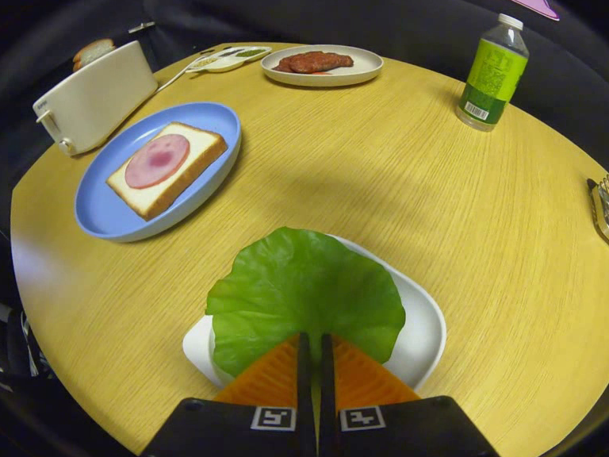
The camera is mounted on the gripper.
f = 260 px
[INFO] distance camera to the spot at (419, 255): 18.4 centimetres
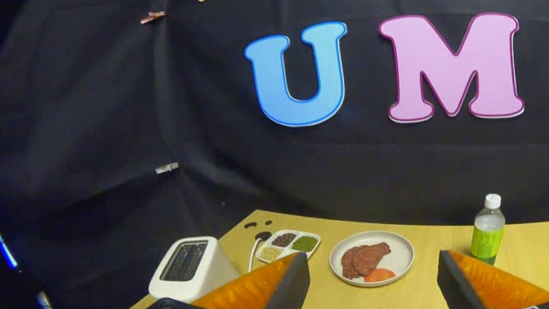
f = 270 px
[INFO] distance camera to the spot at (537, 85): 36.7 centimetres
